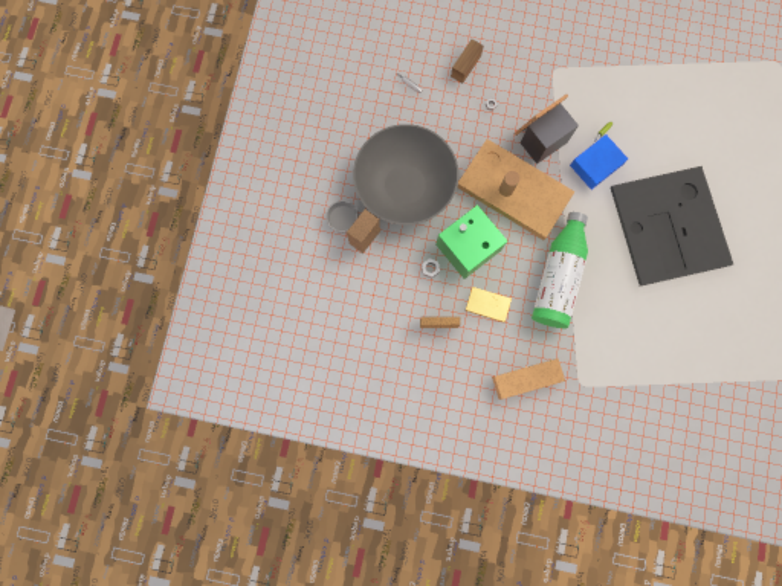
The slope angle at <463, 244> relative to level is 0°.
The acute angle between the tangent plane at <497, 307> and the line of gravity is 83°.
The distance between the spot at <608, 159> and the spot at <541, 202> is 0.125 m.
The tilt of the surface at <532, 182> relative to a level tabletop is 0°.
